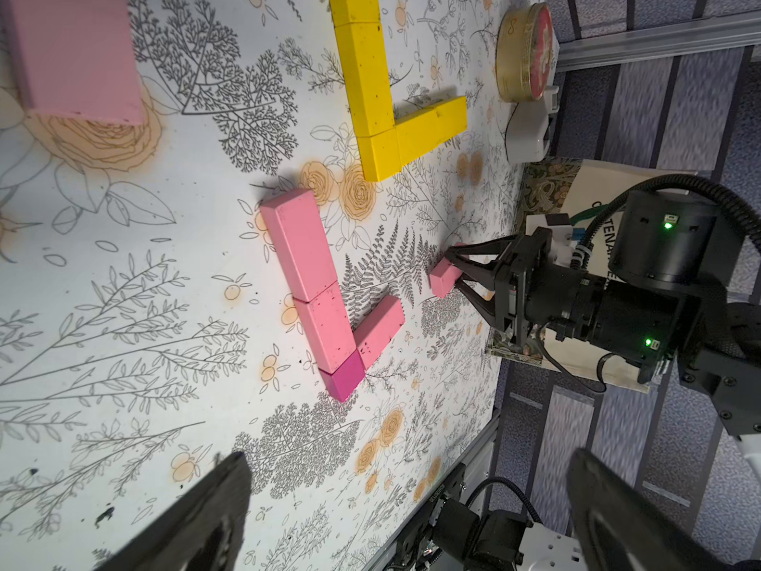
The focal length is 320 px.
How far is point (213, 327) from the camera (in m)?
0.174
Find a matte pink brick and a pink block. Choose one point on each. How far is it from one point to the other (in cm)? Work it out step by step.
Matte pink brick: at (340, 381), depth ~ 24.5 cm
Pink block: at (70, 43), depth ~ 10.6 cm
Gap in the image plane ~ 15.7 cm
Depth gap = 24.5 - 10.6 = 13.9 cm
Straight-line distance = sqrt(gap in the image plane**2 + depth gap**2) = sqrt(15.7**2 + 13.9**2) = 21.0 cm
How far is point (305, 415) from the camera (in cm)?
24.3
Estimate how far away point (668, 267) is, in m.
0.225
